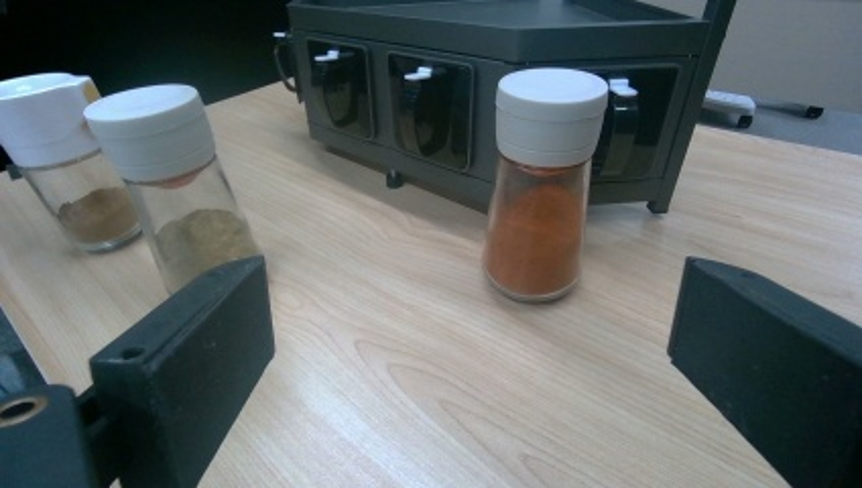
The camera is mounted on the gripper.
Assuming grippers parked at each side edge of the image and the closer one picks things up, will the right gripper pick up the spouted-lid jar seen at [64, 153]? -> No.
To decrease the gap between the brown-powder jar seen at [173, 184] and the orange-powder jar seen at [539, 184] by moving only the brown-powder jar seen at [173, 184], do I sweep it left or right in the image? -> Right.
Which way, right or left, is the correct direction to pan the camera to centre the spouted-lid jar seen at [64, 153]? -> Left.
